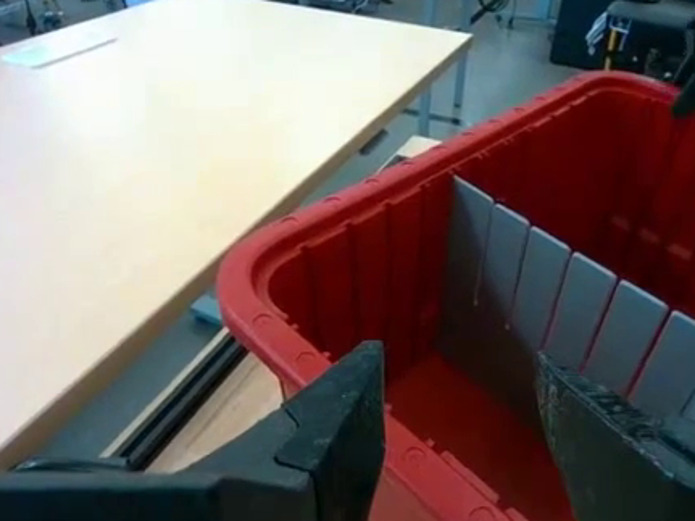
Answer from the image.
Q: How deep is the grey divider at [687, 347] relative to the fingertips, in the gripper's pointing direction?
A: 16.0 centimetres in the pointing direction.
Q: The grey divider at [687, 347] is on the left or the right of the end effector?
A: Right for the grey divider at [687, 347].
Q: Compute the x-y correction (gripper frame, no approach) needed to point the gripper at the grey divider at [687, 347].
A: Shift 14.5 centimetres to the right and 8.2 centimetres down.
